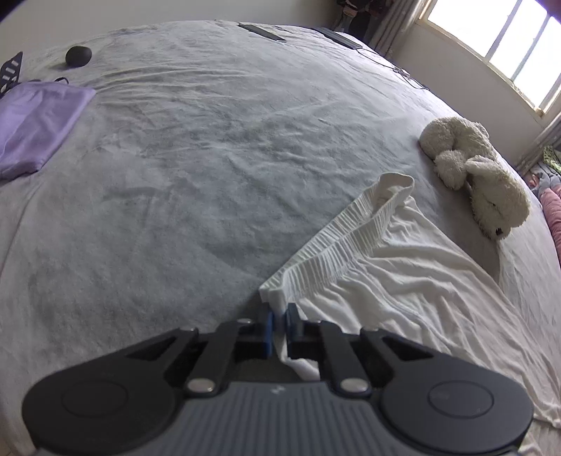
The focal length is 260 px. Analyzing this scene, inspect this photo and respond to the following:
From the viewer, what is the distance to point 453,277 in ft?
0.789

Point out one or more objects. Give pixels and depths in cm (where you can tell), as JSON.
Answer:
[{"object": "folded purple cloth", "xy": [35, 123]}, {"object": "ribbed waistband", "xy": [337, 239], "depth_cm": 20.9}, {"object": "grey bed", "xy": [196, 168], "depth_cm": 22.5}, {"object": "white plush toy", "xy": [480, 175], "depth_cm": 32.4}]

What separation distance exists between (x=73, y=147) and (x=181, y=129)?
0.124 metres

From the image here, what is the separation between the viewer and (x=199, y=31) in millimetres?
494

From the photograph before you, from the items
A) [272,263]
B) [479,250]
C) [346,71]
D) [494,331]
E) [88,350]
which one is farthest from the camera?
[346,71]

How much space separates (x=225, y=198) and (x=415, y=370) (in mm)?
189

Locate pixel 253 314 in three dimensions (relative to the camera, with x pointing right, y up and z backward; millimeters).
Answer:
(-15, -44, -168)

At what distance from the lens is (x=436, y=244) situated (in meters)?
0.254

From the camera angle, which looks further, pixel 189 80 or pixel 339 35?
pixel 339 35

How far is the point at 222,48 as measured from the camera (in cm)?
44.0

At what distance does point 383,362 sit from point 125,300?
14.9 cm

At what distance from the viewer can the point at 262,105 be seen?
0.325 meters

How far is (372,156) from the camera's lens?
33.2cm

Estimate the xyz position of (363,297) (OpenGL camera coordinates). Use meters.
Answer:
(0.064, -0.038, -0.186)

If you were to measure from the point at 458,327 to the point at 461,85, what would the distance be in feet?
7.941

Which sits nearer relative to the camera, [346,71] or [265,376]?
[265,376]

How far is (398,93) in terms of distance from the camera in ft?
2.170

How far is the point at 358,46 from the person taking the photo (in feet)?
3.345
